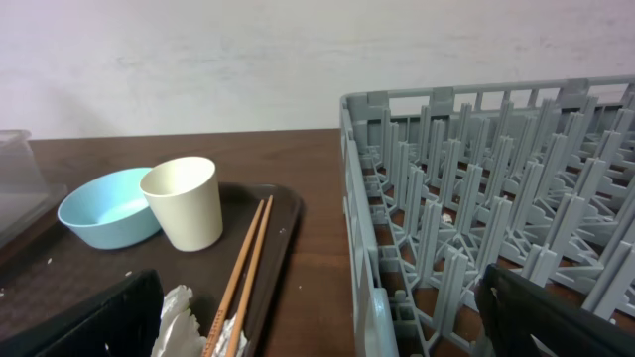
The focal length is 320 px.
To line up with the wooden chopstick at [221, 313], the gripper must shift left.
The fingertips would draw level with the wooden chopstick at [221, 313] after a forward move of 12.7 cm.
